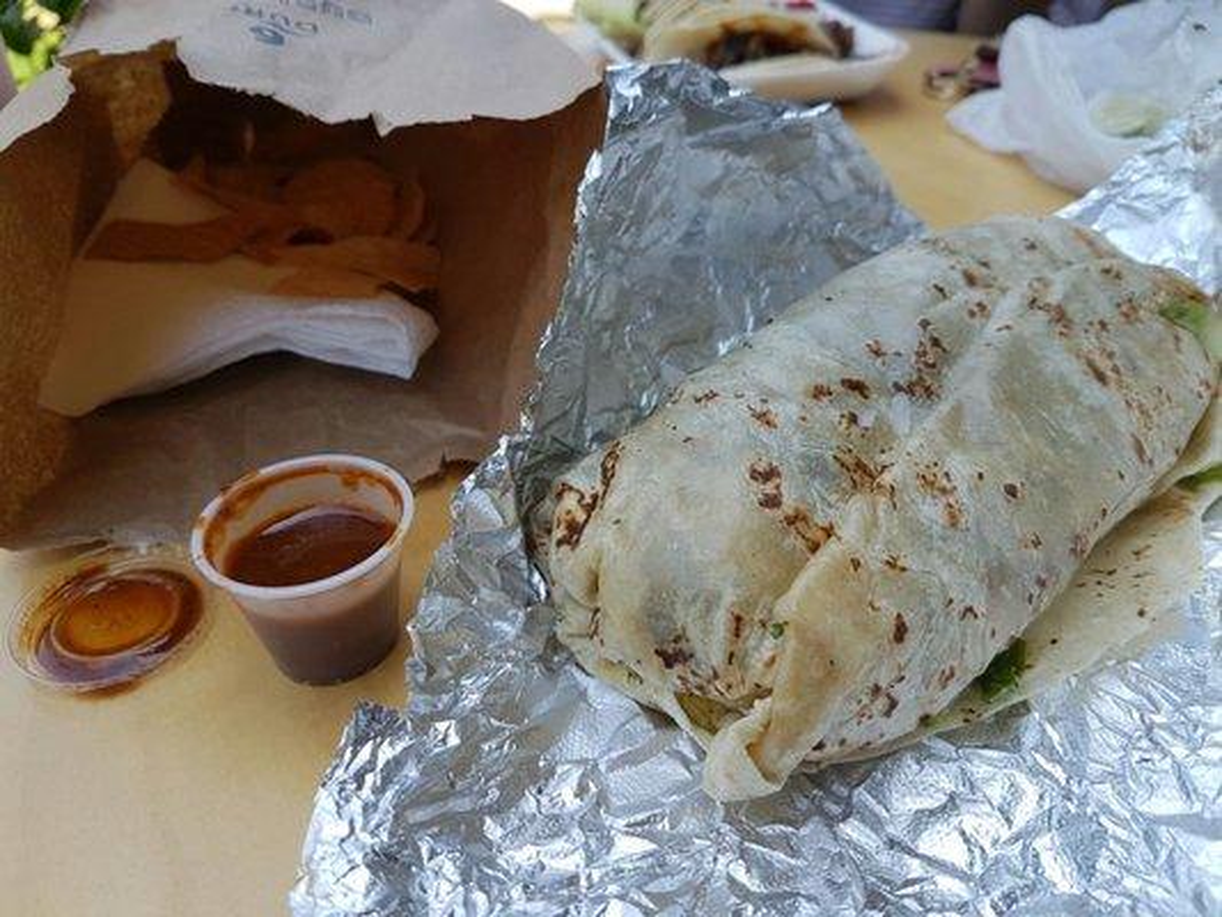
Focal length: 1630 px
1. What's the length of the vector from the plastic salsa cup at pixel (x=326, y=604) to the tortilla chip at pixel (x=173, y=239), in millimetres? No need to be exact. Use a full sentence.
The straight-line distance between the plastic salsa cup at pixel (x=326, y=604) and the tortilla chip at pixel (x=173, y=239) is 183 mm.
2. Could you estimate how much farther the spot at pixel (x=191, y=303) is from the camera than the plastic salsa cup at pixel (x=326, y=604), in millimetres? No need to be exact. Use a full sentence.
Measured from the camera, the spot at pixel (x=191, y=303) sits behind the plastic salsa cup at pixel (x=326, y=604) by 113 mm.
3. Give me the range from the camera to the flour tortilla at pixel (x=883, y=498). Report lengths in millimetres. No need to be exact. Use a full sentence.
Along the camera's viewing axis, the flour tortilla at pixel (x=883, y=498) is 411 mm out.
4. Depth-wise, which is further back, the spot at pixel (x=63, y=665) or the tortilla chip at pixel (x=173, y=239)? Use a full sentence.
Depth comparison of the spot at pixel (x=63, y=665) and the tortilla chip at pixel (x=173, y=239): the farther is the tortilla chip at pixel (x=173, y=239).
